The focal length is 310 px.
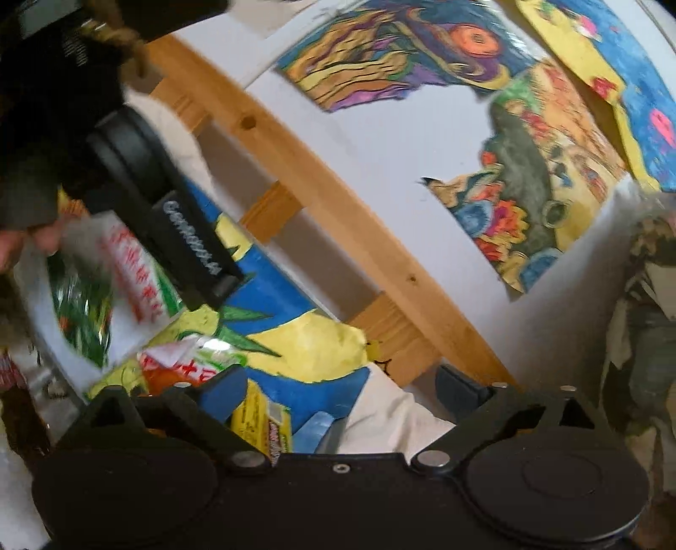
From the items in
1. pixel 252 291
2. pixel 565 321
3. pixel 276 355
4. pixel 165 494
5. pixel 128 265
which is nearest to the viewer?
pixel 165 494

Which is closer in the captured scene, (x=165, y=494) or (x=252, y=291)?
(x=165, y=494)

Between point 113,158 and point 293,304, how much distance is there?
277 mm

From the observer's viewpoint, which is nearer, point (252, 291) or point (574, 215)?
point (252, 291)

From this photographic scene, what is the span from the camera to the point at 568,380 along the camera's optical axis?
45.8 centimetres

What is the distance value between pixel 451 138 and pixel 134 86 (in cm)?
50.2

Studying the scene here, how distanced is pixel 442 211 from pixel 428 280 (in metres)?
0.117

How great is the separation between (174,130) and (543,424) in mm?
449

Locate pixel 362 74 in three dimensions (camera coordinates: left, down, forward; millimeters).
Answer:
(-30, -317, 381)

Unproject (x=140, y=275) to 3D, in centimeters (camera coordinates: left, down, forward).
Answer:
(15.1, -1.3, 20.3)

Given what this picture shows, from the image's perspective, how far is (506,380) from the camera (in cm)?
40.1

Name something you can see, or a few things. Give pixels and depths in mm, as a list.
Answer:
- orange-red pouch (182, 366): 180 mm
- yellow snack pack (264, 421): 204 mm
- white pouch (97, 288): 170 mm

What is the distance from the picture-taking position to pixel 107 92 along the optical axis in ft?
0.209

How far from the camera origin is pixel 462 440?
0.205 ft

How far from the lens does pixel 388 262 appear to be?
0.370 metres

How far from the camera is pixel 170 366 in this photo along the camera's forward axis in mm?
173

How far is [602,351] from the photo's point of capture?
1.444 ft

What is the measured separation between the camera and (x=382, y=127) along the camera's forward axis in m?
0.400
